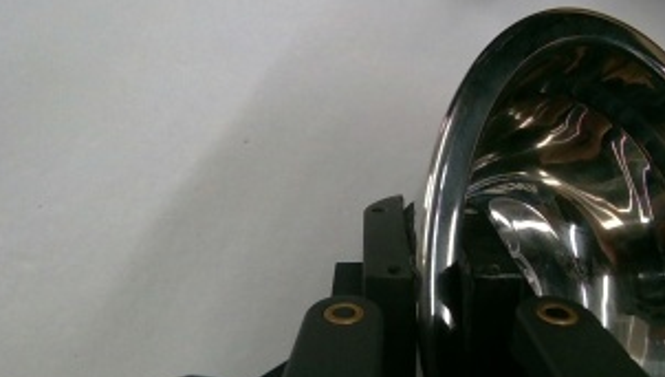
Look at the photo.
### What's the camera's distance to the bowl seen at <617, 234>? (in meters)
0.156 m

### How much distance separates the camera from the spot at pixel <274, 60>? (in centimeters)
14.5 cm

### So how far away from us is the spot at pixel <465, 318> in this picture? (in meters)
0.076 m

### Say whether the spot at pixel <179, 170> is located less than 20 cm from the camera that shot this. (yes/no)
yes

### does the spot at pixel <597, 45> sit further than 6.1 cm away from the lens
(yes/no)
yes

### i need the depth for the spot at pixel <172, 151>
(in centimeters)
12.8 cm

